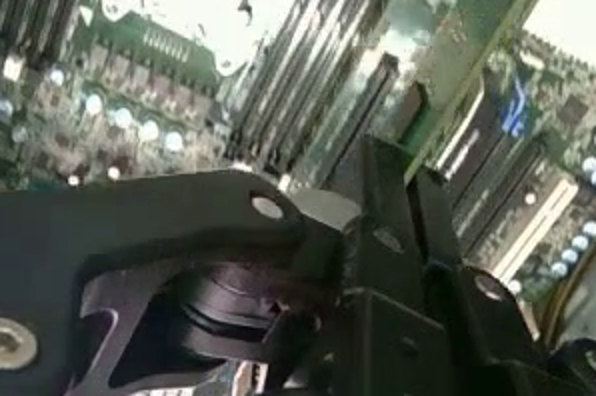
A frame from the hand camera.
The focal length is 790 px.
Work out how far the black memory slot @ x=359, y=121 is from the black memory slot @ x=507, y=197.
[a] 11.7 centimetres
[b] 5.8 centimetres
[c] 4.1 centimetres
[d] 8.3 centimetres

[d] 8.3 centimetres

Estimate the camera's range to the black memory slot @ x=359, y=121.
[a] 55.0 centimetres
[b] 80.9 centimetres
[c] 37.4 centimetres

[c] 37.4 centimetres

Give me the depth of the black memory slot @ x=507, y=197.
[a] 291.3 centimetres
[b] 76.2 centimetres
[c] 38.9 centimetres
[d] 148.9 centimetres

[c] 38.9 centimetres

